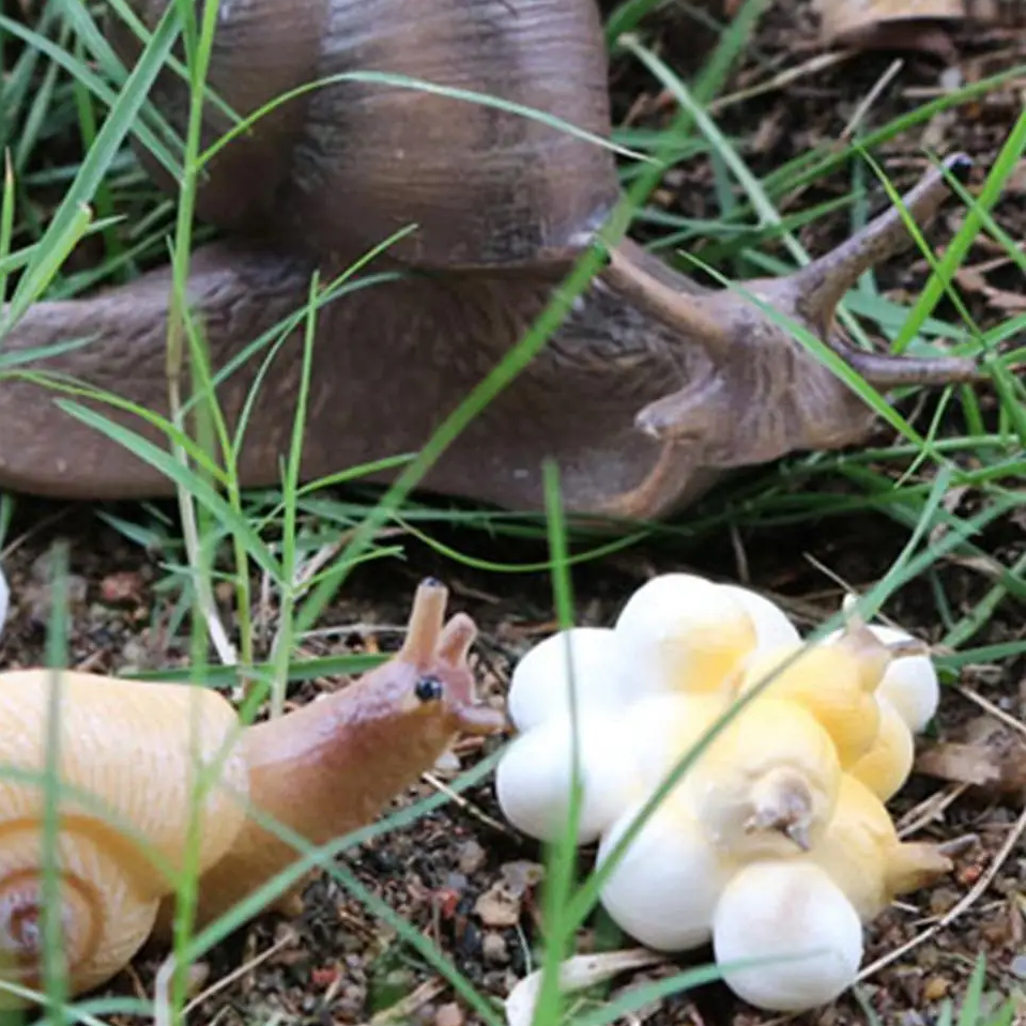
Question: narrower than 70 millimetres, the yellow egg cluster at [726, 777]? Return JSON.
Answer: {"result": true}

Question: Report the depth value at the yellow egg cluster at [726, 777]. [mm] Return JSON.
Answer: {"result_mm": 211}

Question: Depth reading at the brown snail figurine at [441, 226]? [mm] Return JSON.
Answer: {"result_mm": 242}

